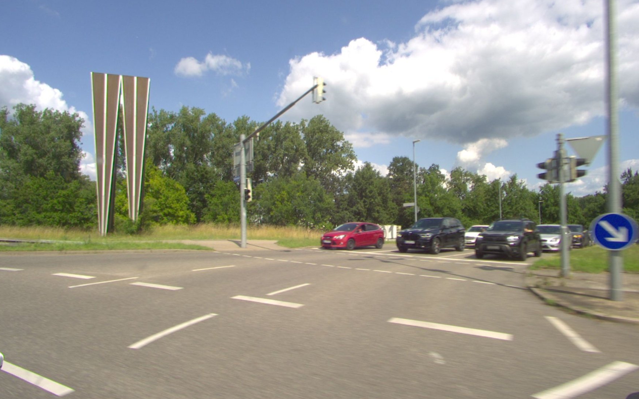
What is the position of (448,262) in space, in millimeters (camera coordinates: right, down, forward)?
(4796, 2247, 13330)

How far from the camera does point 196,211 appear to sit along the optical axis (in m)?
71.9

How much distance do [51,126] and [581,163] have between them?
82.7 metres

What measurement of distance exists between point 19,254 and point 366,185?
56.3 m

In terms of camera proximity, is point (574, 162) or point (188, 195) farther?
point (188, 195)

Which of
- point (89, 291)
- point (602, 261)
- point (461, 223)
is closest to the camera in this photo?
point (89, 291)

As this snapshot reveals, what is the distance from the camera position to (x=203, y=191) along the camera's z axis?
228 feet

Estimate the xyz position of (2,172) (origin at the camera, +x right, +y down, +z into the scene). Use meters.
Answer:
(-54.96, -4.45, 63.13)

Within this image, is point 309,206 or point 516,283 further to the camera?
point 309,206

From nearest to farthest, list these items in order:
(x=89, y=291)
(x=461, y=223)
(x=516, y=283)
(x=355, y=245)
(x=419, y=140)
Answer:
1. (x=89, y=291)
2. (x=516, y=283)
3. (x=355, y=245)
4. (x=419, y=140)
5. (x=461, y=223)

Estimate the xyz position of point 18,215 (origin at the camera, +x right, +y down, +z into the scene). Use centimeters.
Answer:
(-4932, 251, 5952)

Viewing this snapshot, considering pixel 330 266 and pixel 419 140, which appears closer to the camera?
pixel 330 266

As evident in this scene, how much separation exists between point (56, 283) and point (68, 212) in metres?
59.8

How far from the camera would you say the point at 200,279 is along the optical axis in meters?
8.60

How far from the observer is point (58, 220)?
179 ft

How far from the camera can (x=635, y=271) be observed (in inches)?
382

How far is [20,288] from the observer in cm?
751

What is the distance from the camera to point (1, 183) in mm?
61659

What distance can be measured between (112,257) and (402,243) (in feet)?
40.4

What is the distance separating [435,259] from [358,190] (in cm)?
5238

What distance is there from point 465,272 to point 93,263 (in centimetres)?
1130

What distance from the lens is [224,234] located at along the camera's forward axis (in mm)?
26404

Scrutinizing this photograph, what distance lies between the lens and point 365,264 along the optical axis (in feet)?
39.5
